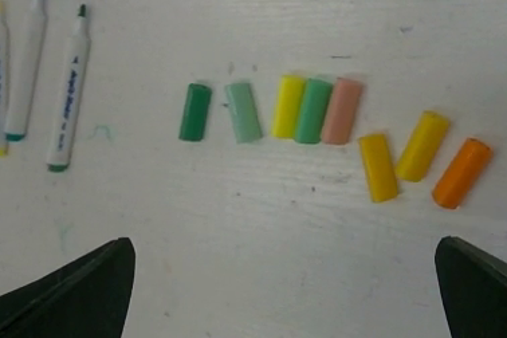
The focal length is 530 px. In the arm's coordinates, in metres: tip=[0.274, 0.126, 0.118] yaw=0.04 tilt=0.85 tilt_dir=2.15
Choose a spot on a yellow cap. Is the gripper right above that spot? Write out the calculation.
Yellow cap: pixel (423, 144)
Spot straight below the gripper: (398, 163)
Error right in the image ≈ 0.009 m
Error up in the image ≈ 0.009 m
Image right, in the arm's axes = (cos(yaw), sin(yaw)) = (cos(0.04), sin(0.04)) = (0.999, 0.040)
Image up, in the arm's axes = (-sin(yaw), cos(yaw)) = (-0.040, 0.999)
Move = error right * image right + error up * image up = 0.009 * (0.999, 0.040) + 0.009 * (-0.040, 0.999) = (0.009, 0.009) m
New position = tip + move = (0.274, 0.126) + (0.009, 0.009) = (0.283, 0.135) m
Length of the move = sqrt(0.009^2 + 0.009^2) = 0.013 m
Lined up (within 0.02 m)? 0.013 < 0.02, so yes
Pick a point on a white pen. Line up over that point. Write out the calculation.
White pen: pixel (78, 47)
Spot straight below the gripper: (398, 163)
Error right in the image ≈ -0.204 m
Error up in the image ≈ 0.053 m
Image right, in the arm's axes = (cos(yaw), sin(yaw)) = (cos(0.04), sin(0.04)) = (0.999, 0.040)
Image up, in the arm's axes = (-sin(yaw), cos(yaw)) = (-0.040, 0.999)
Move = error right * image right + error up * image up = -0.204 * (0.999, 0.040) + 0.053 * (-0.040, 0.999) = (-0.206, 0.045) m
New position = tip + move = (0.274, 0.126) + (-0.206, 0.045) = (0.068, 0.171) m
Length of the move = sqrt((-0.206)^2 + 0.045^2) = 0.211 m
Lined up already (within 0.02 m)? 0.211 >= 0.02, so no
